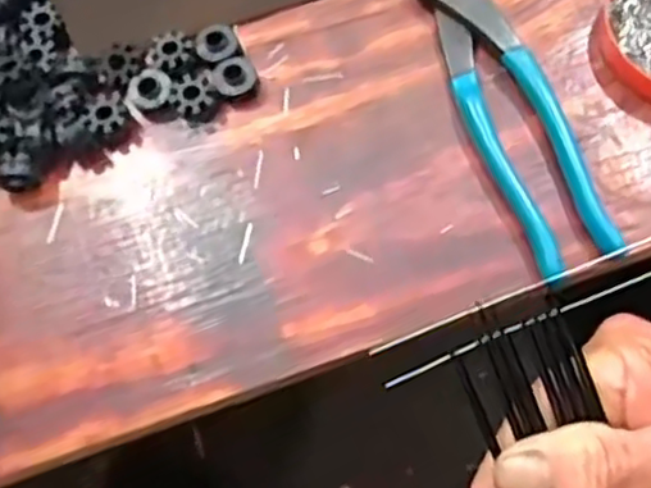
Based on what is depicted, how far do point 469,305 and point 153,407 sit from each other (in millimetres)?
127

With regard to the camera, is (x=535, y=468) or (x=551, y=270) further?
(x=551, y=270)

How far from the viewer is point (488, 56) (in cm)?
36.3

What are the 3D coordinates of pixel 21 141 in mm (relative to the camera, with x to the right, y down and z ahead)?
(-120, -43, 358)

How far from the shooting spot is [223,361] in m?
0.334

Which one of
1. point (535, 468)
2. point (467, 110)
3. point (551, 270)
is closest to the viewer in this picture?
point (535, 468)

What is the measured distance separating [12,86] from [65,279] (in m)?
0.085

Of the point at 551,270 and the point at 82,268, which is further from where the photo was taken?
the point at 82,268

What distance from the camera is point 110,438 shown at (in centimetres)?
33.0

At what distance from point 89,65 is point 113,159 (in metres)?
0.042

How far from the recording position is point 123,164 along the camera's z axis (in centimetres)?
37.1

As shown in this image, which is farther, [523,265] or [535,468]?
[523,265]

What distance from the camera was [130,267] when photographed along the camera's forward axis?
354 millimetres

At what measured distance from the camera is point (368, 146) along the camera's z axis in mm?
359

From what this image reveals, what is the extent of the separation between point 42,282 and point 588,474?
228 mm

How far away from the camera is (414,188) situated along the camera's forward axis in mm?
348

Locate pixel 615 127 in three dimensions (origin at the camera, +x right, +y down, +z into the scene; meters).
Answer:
(0.130, -0.052, 0.343)

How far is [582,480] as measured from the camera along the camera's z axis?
0.244 m

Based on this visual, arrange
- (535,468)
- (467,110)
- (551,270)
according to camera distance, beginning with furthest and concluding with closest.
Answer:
(467,110), (551,270), (535,468)

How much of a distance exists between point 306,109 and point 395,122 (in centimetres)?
4.0

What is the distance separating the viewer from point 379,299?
0.336m

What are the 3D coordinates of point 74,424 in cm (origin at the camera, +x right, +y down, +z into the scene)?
(-8.9, 6.6, 33.3)

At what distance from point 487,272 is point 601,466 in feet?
0.343
